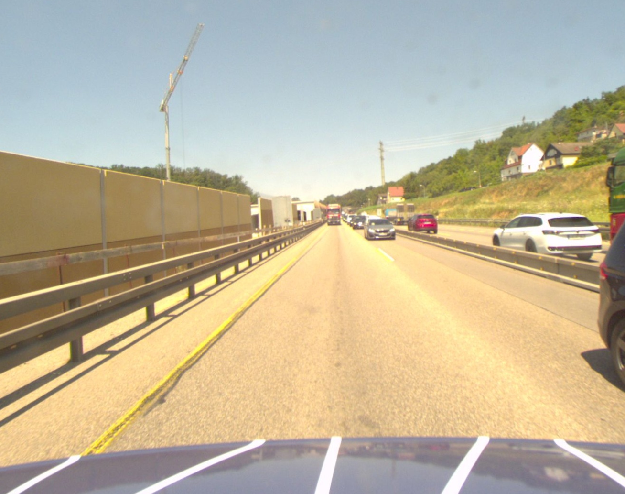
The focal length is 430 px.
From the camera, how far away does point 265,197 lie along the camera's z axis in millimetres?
46702

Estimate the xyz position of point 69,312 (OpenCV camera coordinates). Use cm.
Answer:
(-268, 71, 505)

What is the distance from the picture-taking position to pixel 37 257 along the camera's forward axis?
1183 centimetres

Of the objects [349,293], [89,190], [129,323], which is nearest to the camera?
[129,323]

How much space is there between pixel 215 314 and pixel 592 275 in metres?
6.13

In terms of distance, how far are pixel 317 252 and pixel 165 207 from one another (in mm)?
7229

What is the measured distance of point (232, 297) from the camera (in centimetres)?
981

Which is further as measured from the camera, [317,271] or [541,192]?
[541,192]

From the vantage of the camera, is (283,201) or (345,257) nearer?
(345,257)

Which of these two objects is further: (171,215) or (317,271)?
(171,215)

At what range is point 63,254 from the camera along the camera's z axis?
1285cm

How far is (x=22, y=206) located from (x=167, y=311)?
568 centimetres

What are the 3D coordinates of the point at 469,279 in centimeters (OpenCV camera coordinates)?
(390, 80, 1057)

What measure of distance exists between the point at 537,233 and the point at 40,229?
13874 mm

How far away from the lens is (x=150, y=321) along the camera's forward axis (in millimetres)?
7135

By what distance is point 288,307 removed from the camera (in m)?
8.35

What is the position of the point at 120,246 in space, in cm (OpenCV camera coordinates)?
(-683, -8, 1609)

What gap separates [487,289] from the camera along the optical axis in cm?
914

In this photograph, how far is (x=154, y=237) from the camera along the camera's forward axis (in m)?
18.9

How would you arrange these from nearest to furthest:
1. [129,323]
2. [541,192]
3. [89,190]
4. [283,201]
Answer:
[129,323] → [89,190] → [283,201] → [541,192]

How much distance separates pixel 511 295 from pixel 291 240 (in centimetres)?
1947

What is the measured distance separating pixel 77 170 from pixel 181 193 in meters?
8.62

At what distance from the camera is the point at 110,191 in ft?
50.7
